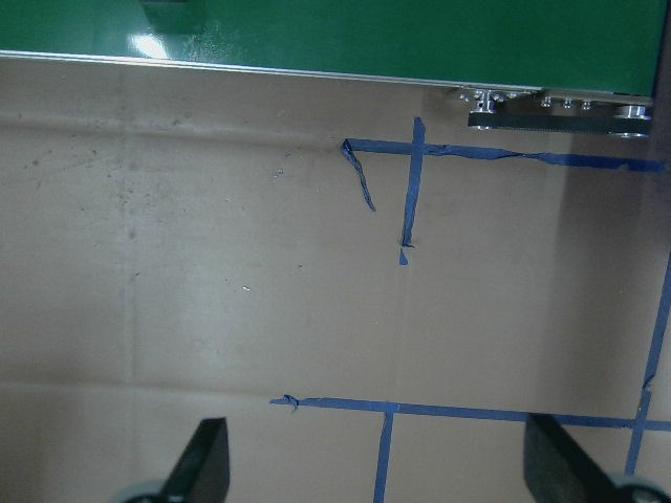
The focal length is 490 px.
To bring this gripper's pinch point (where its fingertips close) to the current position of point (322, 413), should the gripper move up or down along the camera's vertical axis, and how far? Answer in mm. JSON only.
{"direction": "down", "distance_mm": 97}

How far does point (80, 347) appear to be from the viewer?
456 mm

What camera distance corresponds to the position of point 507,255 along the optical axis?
1.428 ft

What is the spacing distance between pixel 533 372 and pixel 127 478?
0.407 m

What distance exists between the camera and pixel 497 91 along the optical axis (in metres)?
0.345

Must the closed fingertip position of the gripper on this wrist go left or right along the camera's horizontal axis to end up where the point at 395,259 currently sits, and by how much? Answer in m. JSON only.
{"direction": "right", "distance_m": 0.040}

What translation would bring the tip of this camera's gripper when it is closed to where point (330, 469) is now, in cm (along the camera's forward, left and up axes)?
(31.6, 1.9, -15.6)

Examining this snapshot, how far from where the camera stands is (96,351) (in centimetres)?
45.7

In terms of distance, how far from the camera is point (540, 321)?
446 mm

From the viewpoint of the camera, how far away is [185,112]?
0.416 meters

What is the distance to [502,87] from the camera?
33.9 centimetres

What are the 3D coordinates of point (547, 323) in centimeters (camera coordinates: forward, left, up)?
(44.7, -19.2, -6.6)

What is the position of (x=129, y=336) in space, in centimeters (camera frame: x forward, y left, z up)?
(45.4, 19.4, -7.9)

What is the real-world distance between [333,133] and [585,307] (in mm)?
276

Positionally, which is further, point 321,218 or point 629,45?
point 321,218

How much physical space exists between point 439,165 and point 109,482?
0.442 m

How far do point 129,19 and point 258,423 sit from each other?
35.9 cm

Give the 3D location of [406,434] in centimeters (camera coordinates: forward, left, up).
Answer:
(46.8, -6.6, -17.6)

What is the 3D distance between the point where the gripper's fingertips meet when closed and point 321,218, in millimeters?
286

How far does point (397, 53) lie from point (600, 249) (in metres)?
0.253

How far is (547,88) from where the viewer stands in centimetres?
33.7

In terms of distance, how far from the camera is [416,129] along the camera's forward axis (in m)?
0.416

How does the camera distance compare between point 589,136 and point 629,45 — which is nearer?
point 629,45

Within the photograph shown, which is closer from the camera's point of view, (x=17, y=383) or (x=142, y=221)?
(x=142, y=221)

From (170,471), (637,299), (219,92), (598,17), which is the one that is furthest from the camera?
(170,471)

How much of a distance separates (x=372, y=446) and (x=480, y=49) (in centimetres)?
36.1

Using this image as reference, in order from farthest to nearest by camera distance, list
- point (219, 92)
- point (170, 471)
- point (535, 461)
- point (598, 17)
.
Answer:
point (170, 471)
point (219, 92)
point (598, 17)
point (535, 461)
